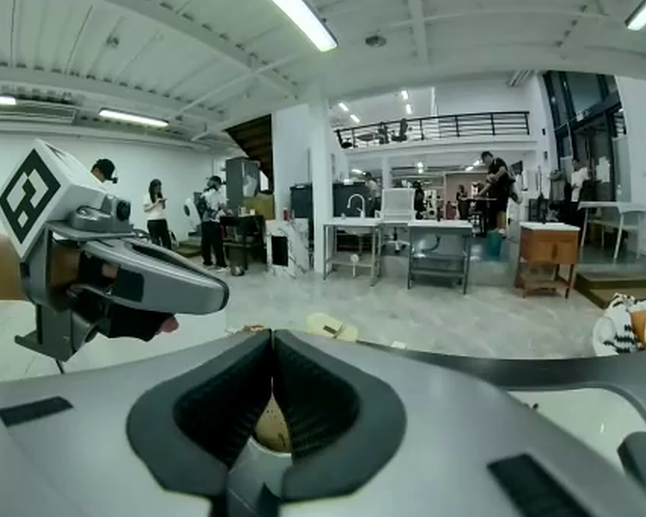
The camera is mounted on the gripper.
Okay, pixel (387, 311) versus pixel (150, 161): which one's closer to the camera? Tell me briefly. Looks like pixel (387, 311).
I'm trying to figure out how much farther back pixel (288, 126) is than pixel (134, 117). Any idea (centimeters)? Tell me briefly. Estimated 147 centimetres.
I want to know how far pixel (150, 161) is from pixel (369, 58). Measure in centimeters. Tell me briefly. My estimate is 470 centimetres.
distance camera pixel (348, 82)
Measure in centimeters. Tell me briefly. About 275 centimetres.
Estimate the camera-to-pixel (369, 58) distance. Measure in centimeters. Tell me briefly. Somewhere near 240 centimetres.
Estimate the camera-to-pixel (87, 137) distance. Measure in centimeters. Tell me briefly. It's roughly 262 centimetres from the lens.
